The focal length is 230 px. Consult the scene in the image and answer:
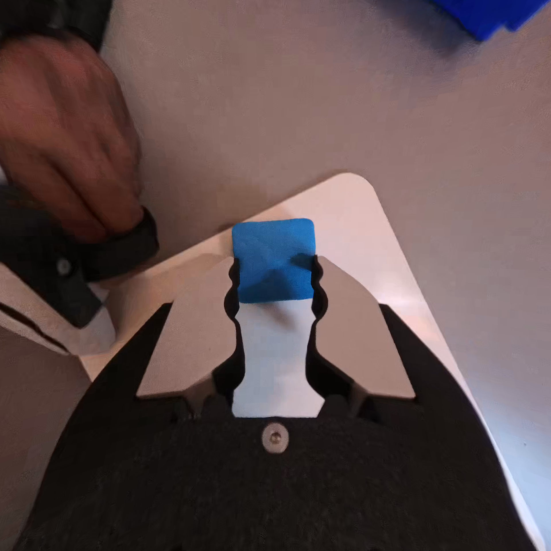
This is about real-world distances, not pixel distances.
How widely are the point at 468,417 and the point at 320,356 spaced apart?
38 mm

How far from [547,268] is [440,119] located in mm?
133

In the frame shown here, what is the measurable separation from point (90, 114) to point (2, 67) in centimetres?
2.3

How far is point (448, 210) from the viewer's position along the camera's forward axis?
16.5cm

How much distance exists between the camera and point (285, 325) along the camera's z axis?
6.34 inches

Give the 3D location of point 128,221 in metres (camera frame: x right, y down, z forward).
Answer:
(-0.066, -0.024, 0.104)

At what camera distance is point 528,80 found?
16.6 cm

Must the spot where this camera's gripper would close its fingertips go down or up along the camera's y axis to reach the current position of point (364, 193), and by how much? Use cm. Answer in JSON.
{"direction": "up", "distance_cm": 4.9}

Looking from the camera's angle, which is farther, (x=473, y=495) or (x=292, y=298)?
(x=292, y=298)

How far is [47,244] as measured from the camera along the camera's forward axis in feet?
0.263

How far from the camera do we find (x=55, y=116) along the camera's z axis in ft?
0.266

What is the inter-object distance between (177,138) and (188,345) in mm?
149

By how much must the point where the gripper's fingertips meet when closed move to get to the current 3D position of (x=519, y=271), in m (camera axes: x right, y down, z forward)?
(0.176, 0.005, 0.022)

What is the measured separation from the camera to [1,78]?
2.88 inches

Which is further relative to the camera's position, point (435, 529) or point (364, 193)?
point (364, 193)

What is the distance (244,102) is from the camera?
160 millimetres

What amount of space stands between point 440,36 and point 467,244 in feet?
0.487

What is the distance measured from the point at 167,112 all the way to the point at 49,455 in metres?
0.246

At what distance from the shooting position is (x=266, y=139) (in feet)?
0.527

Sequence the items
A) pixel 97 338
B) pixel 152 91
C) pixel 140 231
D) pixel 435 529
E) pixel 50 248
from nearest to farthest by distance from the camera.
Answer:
1. pixel 435 529
2. pixel 50 248
3. pixel 140 231
4. pixel 97 338
5. pixel 152 91

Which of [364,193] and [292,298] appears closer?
[292,298]

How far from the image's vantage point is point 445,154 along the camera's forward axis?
0.540ft

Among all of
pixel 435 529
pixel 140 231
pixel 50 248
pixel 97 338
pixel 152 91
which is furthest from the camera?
pixel 152 91

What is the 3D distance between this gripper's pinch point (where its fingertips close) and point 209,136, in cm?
10.0

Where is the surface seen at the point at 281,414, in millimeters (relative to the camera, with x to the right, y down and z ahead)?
(4, 97, 161)

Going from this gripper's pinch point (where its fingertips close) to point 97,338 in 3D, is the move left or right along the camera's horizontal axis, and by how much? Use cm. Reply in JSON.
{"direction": "left", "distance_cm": 10.2}

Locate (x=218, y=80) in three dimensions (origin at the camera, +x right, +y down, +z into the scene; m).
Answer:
(-0.039, -0.135, 0.160)
